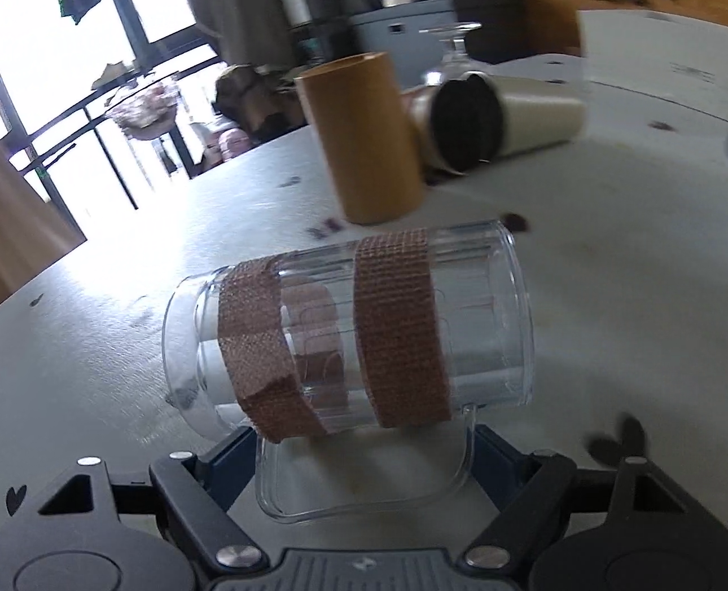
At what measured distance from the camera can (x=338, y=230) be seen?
0.323 metres

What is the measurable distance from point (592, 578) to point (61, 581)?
8.3 centimetres

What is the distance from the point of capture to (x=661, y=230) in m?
0.232

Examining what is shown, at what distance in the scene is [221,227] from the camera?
1.283ft

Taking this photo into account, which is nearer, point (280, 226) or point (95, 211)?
point (280, 226)

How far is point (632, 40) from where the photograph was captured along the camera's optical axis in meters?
0.416

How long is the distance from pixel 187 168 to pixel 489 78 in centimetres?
243.4

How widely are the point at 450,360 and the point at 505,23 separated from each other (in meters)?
1.655

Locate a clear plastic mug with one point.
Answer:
(347, 329)

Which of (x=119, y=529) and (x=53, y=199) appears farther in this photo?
(x=53, y=199)

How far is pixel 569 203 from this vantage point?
10.93 inches

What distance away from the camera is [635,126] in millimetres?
374

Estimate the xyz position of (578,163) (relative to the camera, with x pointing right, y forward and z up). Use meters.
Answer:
(0.189, 0.326, 0.121)

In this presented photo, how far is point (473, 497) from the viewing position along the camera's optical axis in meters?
0.141

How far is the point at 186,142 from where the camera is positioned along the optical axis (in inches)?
89.44

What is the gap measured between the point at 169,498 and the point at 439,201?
0.291m

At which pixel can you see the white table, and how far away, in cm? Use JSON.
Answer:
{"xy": [645, 319], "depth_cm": 18.2}

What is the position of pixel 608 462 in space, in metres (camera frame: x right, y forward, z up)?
(0.096, 0.134, -0.063)
